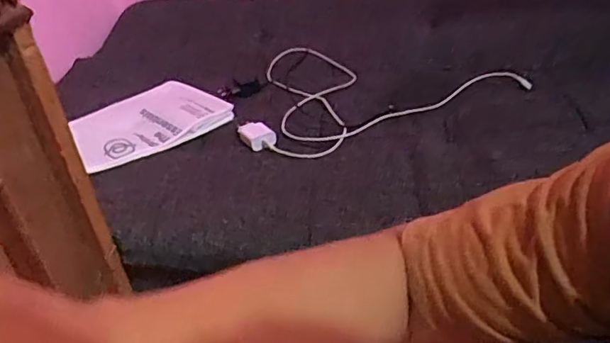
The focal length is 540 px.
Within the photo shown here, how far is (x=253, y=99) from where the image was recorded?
1032 millimetres

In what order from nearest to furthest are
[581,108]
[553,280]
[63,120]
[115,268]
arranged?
[553,280] < [63,120] < [115,268] < [581,108]

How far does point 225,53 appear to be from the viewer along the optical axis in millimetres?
1249

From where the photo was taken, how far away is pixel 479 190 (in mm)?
775

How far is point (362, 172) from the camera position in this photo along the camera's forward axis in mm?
791

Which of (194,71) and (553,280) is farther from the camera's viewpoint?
(194,71)

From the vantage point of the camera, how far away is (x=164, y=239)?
71.1 centimetres

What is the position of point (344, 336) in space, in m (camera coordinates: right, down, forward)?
(0.025, 0.107, 0.351)

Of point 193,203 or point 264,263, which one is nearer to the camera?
point 264,263

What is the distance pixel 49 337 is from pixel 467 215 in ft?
0.891

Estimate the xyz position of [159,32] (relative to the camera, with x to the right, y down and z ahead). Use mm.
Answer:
(-329, -315, 1230)

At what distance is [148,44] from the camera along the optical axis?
4.137ft

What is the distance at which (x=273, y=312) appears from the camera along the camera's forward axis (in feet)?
1.024

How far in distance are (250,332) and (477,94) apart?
2.646 ft

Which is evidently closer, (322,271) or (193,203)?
(322,271)

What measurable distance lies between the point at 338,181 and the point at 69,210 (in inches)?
13.94

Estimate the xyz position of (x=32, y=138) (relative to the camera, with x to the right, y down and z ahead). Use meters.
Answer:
(-0.294, -0.036, 0.587)

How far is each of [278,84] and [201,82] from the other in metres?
0.338

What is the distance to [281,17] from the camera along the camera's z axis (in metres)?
1.245

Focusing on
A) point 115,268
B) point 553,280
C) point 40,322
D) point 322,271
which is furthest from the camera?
point 115,268

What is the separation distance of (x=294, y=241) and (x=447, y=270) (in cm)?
39.1

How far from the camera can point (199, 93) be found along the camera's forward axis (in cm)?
104.0

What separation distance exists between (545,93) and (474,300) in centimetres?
76.1
